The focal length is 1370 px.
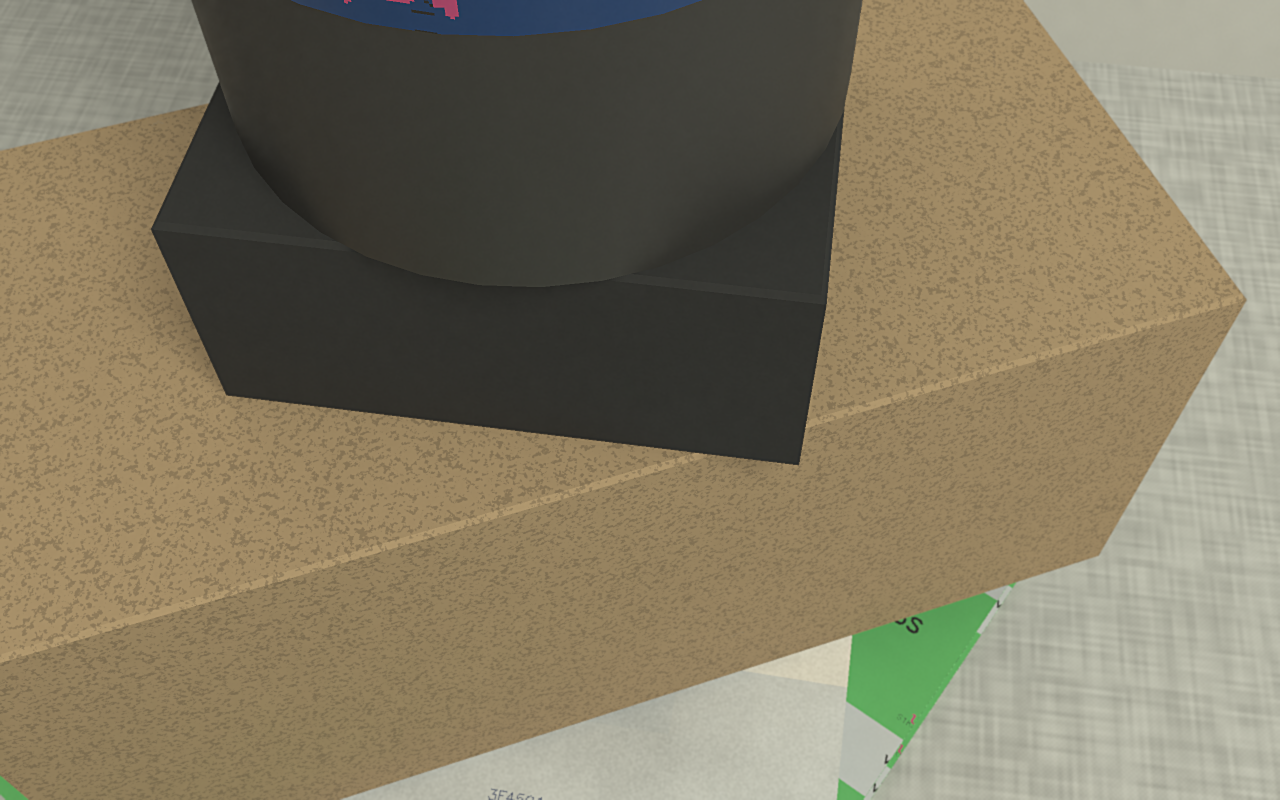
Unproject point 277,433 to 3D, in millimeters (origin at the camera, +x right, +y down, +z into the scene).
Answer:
(-55, 5, 206)

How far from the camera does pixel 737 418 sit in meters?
0.193

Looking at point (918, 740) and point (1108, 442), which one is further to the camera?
point (918, 740)

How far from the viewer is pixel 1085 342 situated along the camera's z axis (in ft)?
0.704

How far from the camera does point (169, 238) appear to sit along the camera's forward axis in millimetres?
178

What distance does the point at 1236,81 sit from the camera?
42.1 centimetres

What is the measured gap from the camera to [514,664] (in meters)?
0.240

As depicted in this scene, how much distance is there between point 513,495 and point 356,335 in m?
0.032

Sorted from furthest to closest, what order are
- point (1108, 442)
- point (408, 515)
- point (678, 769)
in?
point (678, 769) > point (1108, 442) > point (408, 515)

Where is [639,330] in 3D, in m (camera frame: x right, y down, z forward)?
(0.000, -0.009, 0.179)

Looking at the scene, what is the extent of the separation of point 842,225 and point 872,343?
0.081 ft

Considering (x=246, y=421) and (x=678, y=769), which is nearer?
(x=246, y=421)

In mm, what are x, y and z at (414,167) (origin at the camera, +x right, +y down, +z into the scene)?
(-26, -26, 155)

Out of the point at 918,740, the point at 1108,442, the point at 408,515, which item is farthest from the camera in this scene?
the point at 918,740

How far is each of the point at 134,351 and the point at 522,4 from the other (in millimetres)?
110

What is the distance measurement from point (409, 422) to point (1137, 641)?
19.4 cm

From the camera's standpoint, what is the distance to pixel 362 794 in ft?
0.870

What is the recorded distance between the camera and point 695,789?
265 mm

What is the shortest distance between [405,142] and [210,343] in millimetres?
61

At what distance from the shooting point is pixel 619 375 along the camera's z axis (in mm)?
189

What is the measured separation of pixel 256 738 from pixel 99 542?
2.06 inches

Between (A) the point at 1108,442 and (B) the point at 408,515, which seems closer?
(B) the point at 408,515

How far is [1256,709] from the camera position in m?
0.307
